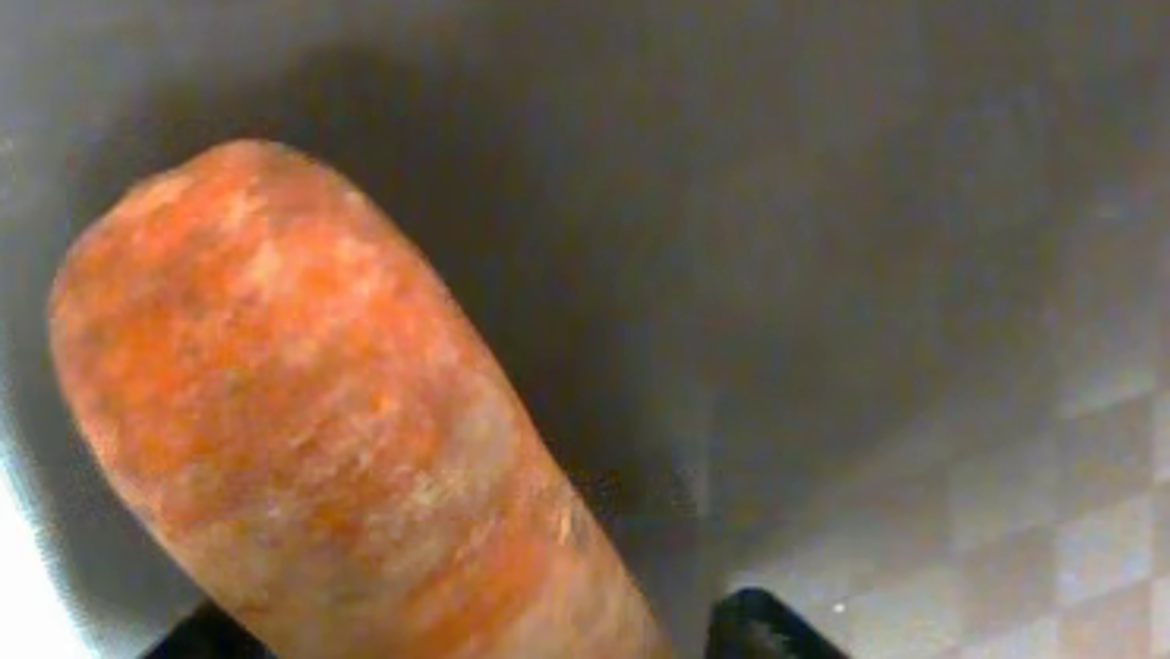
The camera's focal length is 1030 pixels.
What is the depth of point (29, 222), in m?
0.080
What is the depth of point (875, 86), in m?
0.092
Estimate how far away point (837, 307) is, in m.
0.098
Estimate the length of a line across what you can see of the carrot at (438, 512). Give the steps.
Actual size ≈ 2.4 cm
Edge pixels: (263, 635), (539, 442)
Size in the image = √((539 − 263)² + (635 − 442)²) = 337 px
